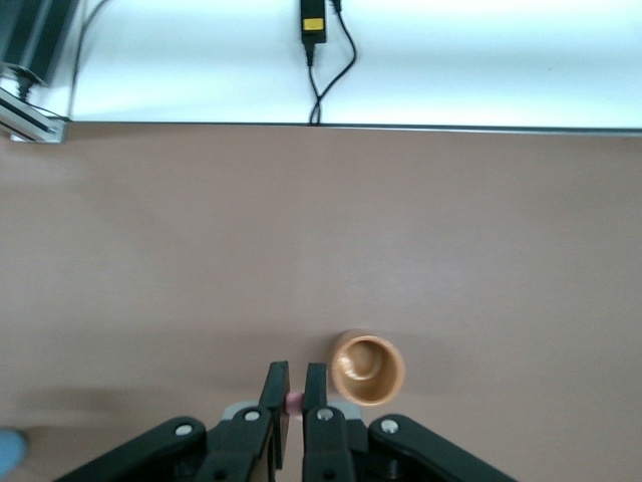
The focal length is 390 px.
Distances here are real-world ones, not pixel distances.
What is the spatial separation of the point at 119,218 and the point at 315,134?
0.341 metres

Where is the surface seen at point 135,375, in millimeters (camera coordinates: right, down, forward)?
(-283, 200, 582)

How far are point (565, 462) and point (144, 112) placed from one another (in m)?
0.837

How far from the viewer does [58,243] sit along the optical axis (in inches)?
24.17

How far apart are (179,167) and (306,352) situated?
35.7 cm

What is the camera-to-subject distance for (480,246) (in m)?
0.595

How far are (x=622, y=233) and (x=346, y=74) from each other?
0.499 metres

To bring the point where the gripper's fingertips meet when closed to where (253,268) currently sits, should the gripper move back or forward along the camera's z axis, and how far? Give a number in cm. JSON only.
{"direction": "forward", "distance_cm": 43.6}

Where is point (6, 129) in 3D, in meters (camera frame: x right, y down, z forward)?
(-0.482, -0.173, 0.585)

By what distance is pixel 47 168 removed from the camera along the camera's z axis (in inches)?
24.90

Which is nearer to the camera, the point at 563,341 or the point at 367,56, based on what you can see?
the point at 563,341

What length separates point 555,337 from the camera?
1.880 feet

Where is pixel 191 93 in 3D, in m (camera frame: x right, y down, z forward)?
(-0.221, -0.248, 0.645)

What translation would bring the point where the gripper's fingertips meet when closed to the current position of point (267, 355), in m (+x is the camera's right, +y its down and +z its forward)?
(-0.073, 0.110, 0.417)

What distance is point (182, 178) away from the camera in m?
0.624

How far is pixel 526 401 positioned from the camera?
56.2 centimetres

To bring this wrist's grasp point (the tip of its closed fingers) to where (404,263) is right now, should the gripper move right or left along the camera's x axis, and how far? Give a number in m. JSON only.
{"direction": "right", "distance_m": 0.135}

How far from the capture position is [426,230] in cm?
60.0

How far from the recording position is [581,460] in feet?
1.799

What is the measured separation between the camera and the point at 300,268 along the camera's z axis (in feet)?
1.962

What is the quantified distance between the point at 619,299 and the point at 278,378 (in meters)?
0.634

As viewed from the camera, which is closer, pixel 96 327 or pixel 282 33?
pixel 96 327

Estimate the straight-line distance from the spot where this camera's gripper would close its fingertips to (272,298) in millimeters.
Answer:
435

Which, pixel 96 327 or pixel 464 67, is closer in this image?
pixel 96 327
